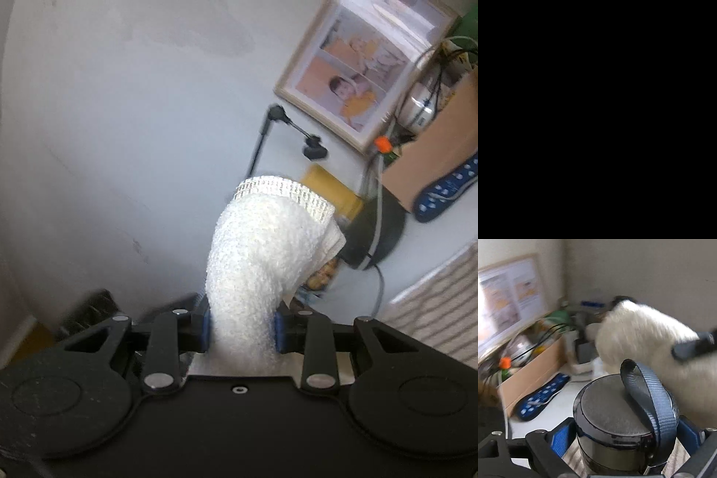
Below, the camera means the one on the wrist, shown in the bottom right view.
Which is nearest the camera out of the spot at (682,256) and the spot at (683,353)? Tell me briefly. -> the spot at (683,353)
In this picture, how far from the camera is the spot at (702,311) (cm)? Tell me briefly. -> Maybe 60.3 centimetres.
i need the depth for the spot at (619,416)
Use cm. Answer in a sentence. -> The spot at (619,416) sits about 11.3 centimetres away.
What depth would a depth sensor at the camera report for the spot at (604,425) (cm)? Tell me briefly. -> 10.8 centimetres or so.
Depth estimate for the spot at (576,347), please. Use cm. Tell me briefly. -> Somewhere near 56.2 centimetres.
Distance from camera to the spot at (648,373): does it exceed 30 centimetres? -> no
